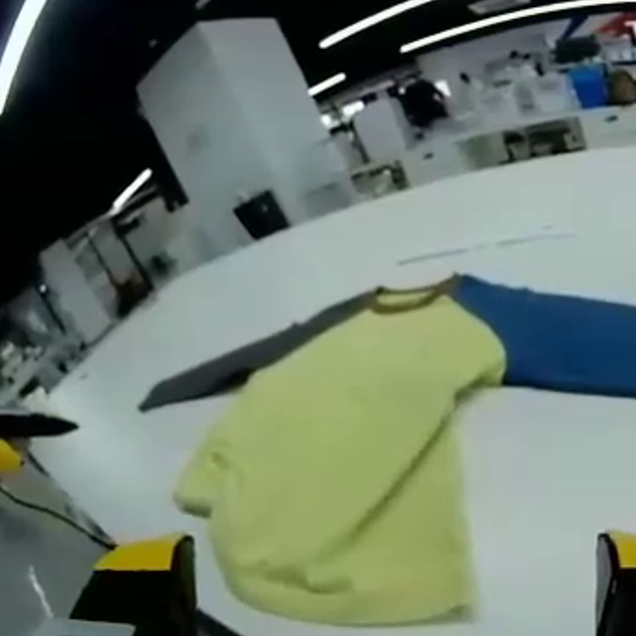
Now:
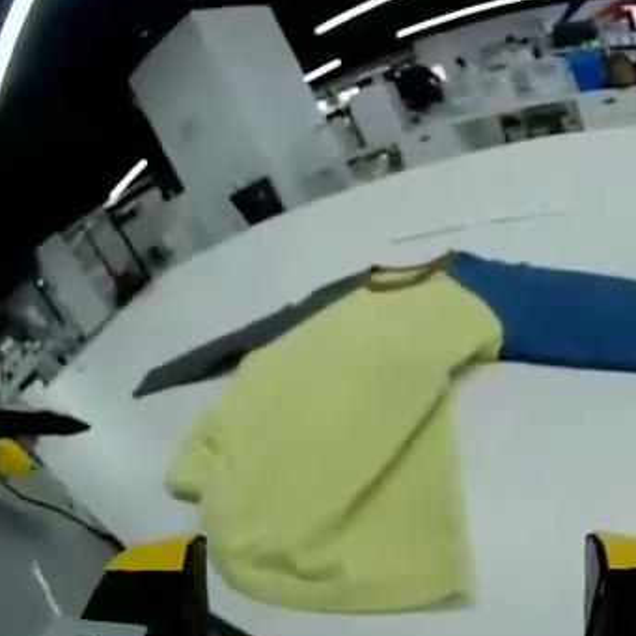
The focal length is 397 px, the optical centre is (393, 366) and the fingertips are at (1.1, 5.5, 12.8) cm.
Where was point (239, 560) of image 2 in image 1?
[251, 575]
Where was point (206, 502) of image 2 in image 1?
[216, 517]
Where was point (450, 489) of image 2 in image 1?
[454, 511]
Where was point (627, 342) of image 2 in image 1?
[625, 367]
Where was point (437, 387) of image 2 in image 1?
[442, 409]
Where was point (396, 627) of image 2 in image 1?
out of view
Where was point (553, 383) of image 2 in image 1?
[554, 407]
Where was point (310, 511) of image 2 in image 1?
[319, 528]
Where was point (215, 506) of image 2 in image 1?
[226, 521]
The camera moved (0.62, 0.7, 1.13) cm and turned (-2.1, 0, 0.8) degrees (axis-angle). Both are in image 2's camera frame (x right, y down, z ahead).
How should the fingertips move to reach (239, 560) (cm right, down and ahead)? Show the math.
In image 1: (251, 575)
Lens distortion: too large to triangulate
Estimated depth ≈ 24.5 cm
Right of the camera ≈ -11.1 cm
Down from the camera ≈ 14.0 cm
Offset = (right, down, depth) - fingertips = (-11.1, 14.0, 24.5) - (1.1, 5.5, 12.8) = (-12.2, 8.5, 11.7) cm
Between the fingers? no
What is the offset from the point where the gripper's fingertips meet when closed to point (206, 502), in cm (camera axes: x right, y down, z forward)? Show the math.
In image 1: (216, 517)
Lens distortion: too large to triangulate
Estimated depth ≈ 28.8 cm
Right of the camera ≈ -15.5 cm
Down from the camera ≈ 11.3 cm
Offset = (right, down, depth) - fingertips = (-15.5, 11.3, 28.8) - (1.1, 5.5, 12.8) = (-16.6, 5.8, 16.0) cm
Between the fingers? no
